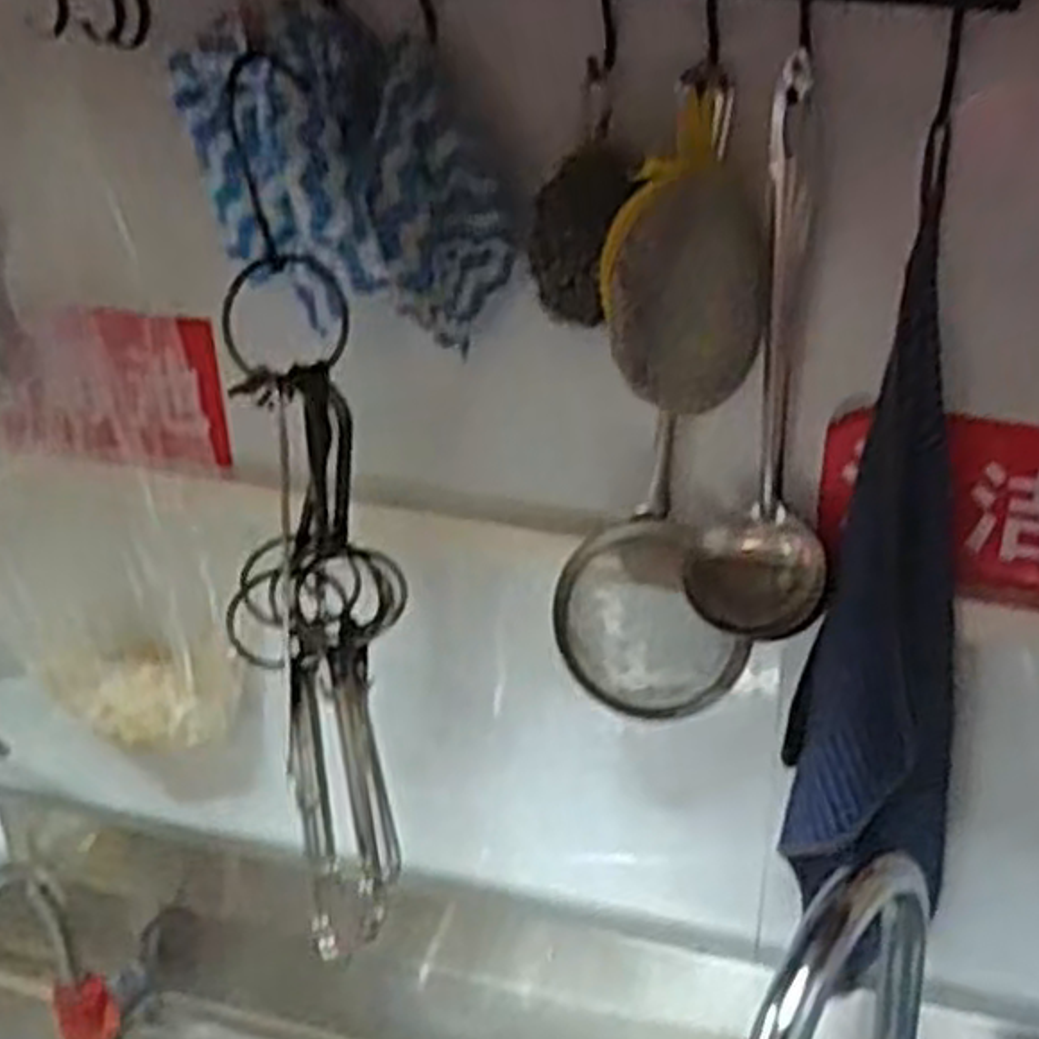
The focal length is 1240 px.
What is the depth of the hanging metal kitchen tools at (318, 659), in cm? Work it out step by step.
Endpoints: (329, 363), (318, 952)
Actual span ≈ 29.1 cm
Apparent span = sqrt((329 - 318)^2 + (952 - 363)^2) = 589 px
Distance from the camera = focal length * actual span / apparent span = 1240 * 29.1 / 589 = 61.3 cm
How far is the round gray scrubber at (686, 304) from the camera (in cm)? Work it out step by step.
Endpoints: (687, 171), (686, 416)
Actual span ≈ 11.1 cm
Apparent span = sqrt((687 - 686)^2 + (416 - 171)^2) = 245 px
Distance from the camera = focal length * actual span / apparent span = 1240 * 11.1 / 245 = 56.2 cm
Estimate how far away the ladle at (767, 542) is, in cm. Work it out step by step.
Endpoints: (812, 56), (704, 621)
Actual span ≈ 26.0 cm
Apparent span = sqrt((812 - 704)^2 + (621 - 56)^2) = 575 px
Distance from the camera = focal length * actual span / apparent span = 1240 * 26.0 / 575 = 56.1 cm
